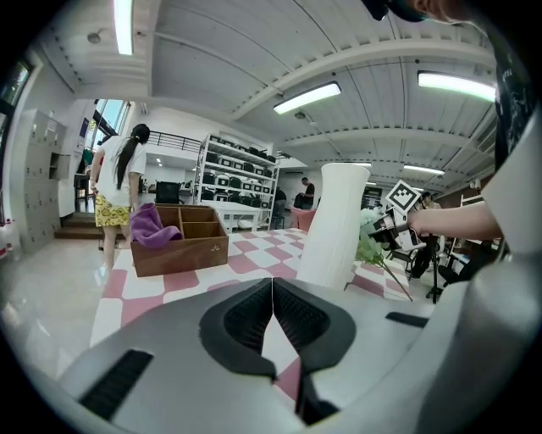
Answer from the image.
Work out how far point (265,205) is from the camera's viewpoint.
3.60 m.
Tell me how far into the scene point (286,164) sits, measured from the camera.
5.33 m.
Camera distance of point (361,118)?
1.91 m.
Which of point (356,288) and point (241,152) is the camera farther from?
Point (241,152).
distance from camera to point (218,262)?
0.27 m.
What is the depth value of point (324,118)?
2.30 m.
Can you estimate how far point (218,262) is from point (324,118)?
3.32 m.
